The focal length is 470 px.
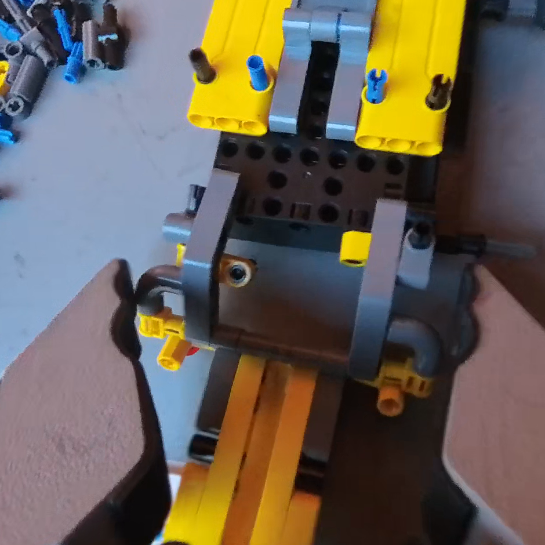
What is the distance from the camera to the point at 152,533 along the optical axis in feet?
0.239

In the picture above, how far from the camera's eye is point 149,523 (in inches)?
2.83

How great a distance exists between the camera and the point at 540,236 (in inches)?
5.72

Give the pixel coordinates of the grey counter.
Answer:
(43, 318)

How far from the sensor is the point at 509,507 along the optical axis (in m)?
0.062

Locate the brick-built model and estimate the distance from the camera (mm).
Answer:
[319, 131], 137 mm

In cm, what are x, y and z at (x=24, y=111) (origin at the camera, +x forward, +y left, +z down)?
(18.7, 9.2, -5.9)

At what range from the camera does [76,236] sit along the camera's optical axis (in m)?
0.174

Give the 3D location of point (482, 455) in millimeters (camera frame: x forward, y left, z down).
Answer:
(69, -33, 29)

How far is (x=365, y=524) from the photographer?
0.437 feet

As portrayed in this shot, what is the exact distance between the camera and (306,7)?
135 millimetres

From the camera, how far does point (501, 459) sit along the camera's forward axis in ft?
0.224
